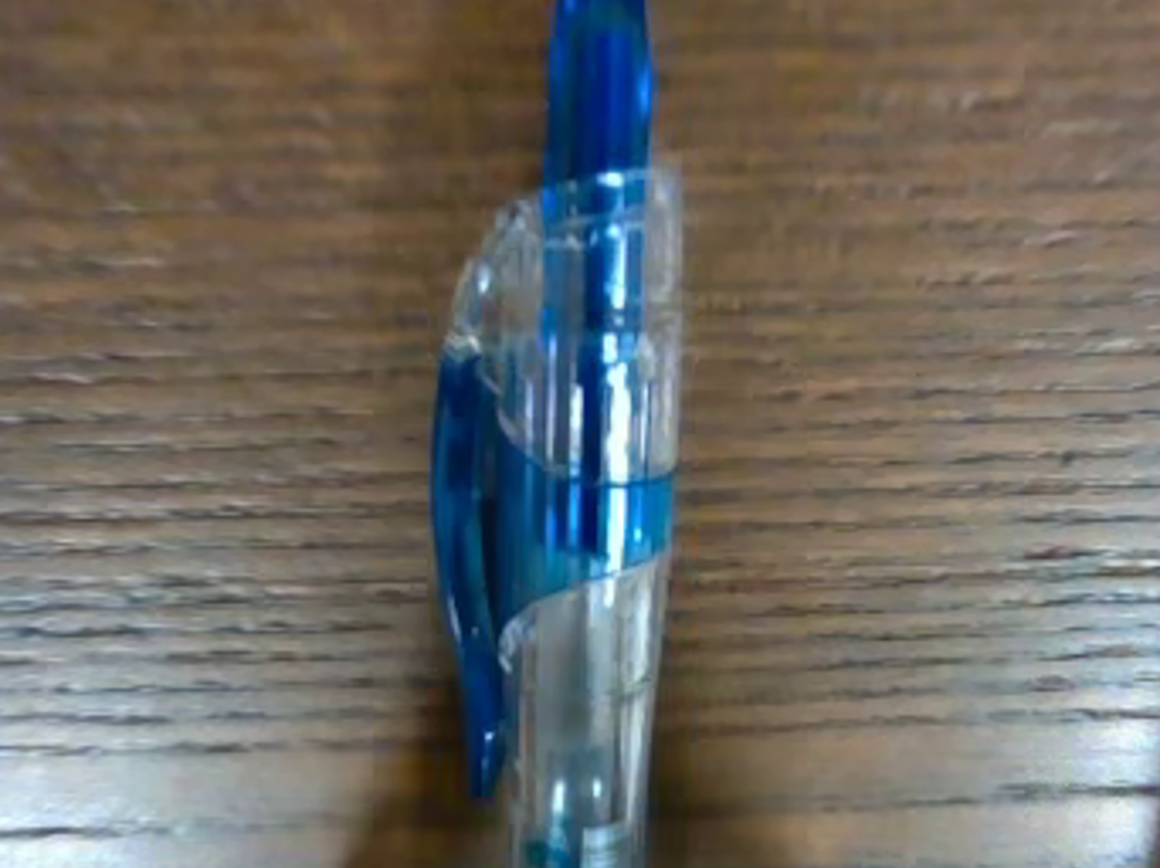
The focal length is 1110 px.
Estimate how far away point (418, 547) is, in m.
0.08
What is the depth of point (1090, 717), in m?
0.09
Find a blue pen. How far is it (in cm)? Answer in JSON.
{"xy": [557, 422], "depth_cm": 6.8}
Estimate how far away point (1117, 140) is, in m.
0.07
